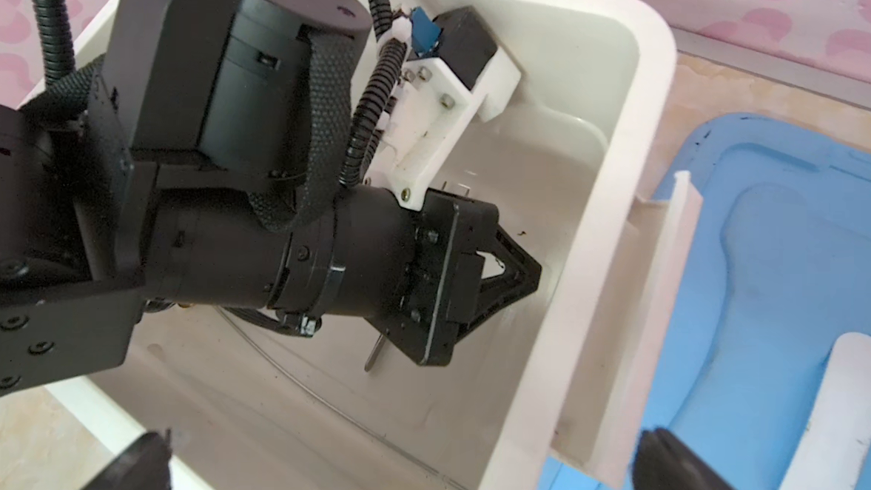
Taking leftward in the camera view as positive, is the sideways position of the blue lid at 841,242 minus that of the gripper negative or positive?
negative

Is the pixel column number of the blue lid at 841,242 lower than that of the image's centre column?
no

